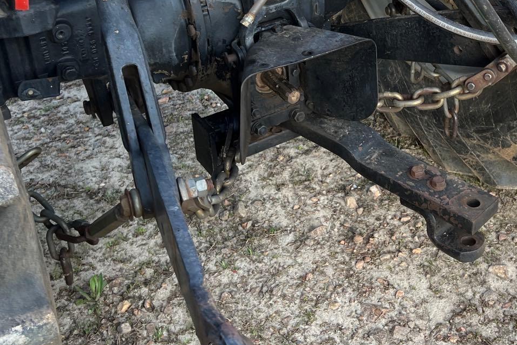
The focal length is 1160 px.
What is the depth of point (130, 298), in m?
2.27
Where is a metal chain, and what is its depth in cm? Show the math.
Location: (444, 91)
Edges: (377, 109), (515, 66)
Apparent size = √((515 − 377)² + (109 − 66)²) = 145 px
Physical size ≈ 25.6 cm
Depth = focal length × physical size ÷ apparent size = 1160 × 25.6 ÷ 145 = 204.8 cm
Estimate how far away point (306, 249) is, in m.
2.42
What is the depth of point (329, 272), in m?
2.36
